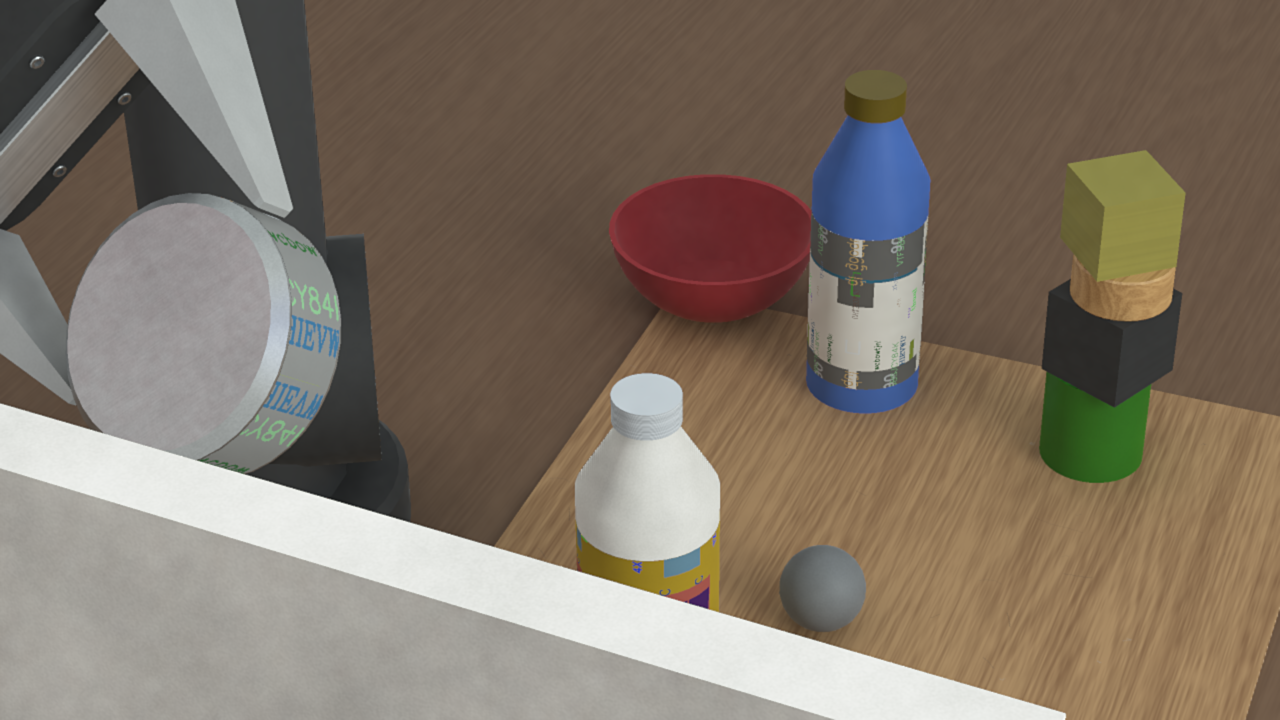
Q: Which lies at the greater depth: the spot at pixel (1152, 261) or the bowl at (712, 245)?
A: Of the spot at pixel (1152, 261) and the bowl at (712, 245), the camera is farther from the bowl at (712, 245).
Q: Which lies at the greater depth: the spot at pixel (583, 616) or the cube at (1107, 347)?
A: Of the spot at pixel (583, 616) and the cube at (1107, 347), the camera is farther from the cube at (1107, 347).
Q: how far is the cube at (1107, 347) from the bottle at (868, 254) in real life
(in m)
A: The bottle at (868, 254) and the cube at (1107, 347) are 0.13m apart.
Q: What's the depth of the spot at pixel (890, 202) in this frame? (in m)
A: The spot at pixel (890, 202) appears at a camera distance of 1.30m.
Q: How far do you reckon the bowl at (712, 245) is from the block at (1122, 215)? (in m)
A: The distance of the bowl at (712, 245) from the block at (1122, 215) is about 0.31m.
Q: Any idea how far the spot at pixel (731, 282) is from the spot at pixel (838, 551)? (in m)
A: Going straight from the spot at pixel (731, 282) to the spot at pixel (838, 551) covers 0.22m.
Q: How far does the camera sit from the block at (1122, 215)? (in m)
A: The block at (1122, 215) appears at a camera distance of 1.23m.
